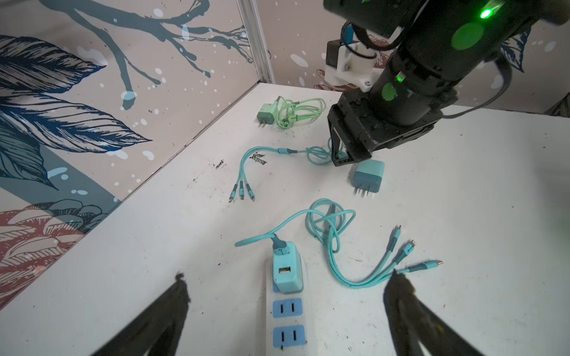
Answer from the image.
Which of the white power strip or the plug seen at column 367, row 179 survives longer if the picture is cropped upward from its bottom? Answer: the plug
Trimming the image from the bottom edge upward, which of the white power strip or the plug stays visible longer? Answer: the plug
Does the plug miss out on being the more distant of it and the white power strip from the lens? Answer: no
If a portrait-mode effect kept the foreground crisp and blurred the background, which of the white power strip or the plug would end up sharper? Answer: the white power strip
Looking through the wrist camera, on which side of the gripper would you find the plug: right or left? Answer: right
